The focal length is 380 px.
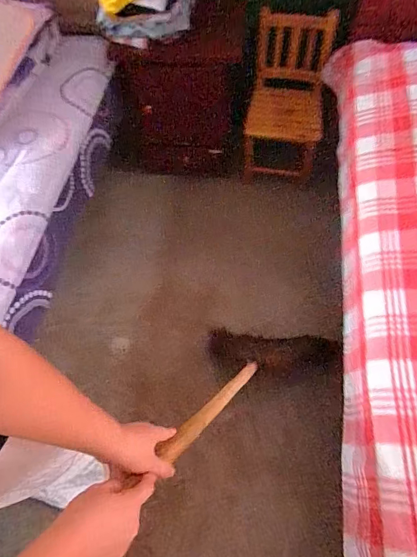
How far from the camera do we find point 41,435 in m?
0.411

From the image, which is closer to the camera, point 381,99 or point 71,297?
point 381,99

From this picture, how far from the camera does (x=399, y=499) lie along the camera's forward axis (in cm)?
65.7

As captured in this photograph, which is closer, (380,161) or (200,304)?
(380,161)

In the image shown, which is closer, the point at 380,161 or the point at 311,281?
the point at 380,161

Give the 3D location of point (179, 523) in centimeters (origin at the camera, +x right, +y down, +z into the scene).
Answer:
(-8.0, 68.9, 107.4)

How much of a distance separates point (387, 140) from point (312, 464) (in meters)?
0.930

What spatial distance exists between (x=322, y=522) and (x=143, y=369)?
2.239ft

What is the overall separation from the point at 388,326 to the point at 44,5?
4.361 feet

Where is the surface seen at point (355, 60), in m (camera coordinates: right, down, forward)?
(0.470, -0.698, 1.200)

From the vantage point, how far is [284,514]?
3.463 feet

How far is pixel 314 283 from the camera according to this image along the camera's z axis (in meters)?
1.269

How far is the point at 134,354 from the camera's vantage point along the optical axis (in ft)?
4.291

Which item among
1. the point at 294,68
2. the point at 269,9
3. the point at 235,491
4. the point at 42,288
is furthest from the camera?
the point at 294,68

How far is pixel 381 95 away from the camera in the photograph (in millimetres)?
1092

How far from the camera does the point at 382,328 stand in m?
0.804

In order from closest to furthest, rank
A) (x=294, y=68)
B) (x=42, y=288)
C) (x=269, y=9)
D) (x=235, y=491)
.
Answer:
1. (x=42, y=288)
2. (x=235, y=491)
3. (x=269, y=9)
4. (x=294, y=68)

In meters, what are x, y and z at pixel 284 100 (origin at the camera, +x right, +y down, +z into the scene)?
(0.283, -0.659, 1.389)

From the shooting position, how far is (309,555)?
1.004m

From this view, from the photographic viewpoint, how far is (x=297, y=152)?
4.655 feet

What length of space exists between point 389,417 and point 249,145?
1064 mm

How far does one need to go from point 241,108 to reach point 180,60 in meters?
0.325

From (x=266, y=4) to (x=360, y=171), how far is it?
644 mm
